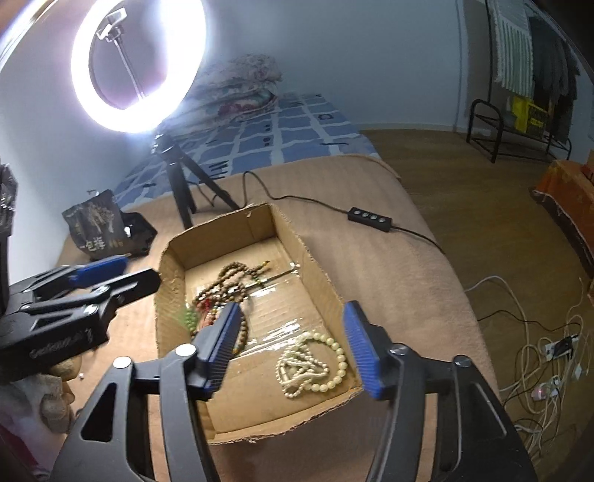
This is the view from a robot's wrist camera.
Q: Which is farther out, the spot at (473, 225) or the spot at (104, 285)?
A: the spot at (473, 225)
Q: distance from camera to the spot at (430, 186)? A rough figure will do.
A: approx. 90 centimetres
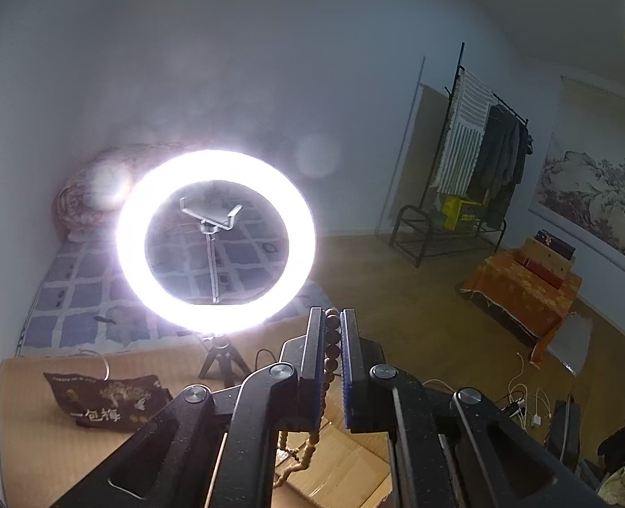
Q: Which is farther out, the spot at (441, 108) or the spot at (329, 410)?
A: the spot at (441, 108)
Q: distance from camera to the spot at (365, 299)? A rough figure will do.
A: approx. 145 centimetres
